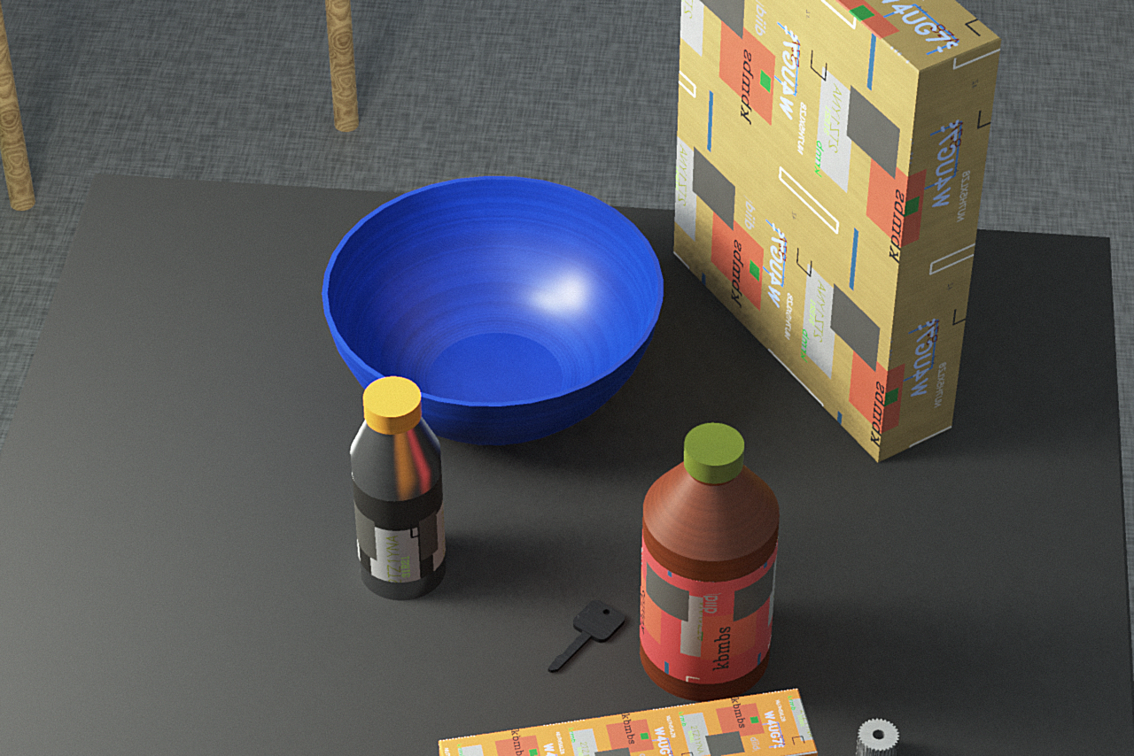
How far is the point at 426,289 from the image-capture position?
5.650ft

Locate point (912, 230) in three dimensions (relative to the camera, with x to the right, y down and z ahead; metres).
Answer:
(0.184, -0.079, 1.531)

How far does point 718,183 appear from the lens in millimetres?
1690

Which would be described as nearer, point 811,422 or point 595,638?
point 595,638

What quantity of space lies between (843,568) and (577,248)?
10.48 inches

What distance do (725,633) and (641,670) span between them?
0.237ft

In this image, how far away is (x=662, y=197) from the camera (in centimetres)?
321.4

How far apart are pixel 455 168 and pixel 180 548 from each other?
1682mm

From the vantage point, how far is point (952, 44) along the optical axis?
1467mm

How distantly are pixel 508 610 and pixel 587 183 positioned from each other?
1697mm

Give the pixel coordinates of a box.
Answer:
[840, 193]

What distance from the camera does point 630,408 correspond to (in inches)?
66.25

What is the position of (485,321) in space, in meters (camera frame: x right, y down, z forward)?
(-0.049, -0.034, 1.727)

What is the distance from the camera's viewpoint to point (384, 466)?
59.37 inches

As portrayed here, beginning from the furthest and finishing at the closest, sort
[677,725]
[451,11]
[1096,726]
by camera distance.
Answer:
[451,11]
[1096,726]
[677,725]

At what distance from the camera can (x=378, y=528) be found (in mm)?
1538

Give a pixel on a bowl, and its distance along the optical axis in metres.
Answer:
(495,304), 1.731 metres

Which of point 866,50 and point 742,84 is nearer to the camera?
point 866,50

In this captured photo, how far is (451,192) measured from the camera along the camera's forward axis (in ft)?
5.62
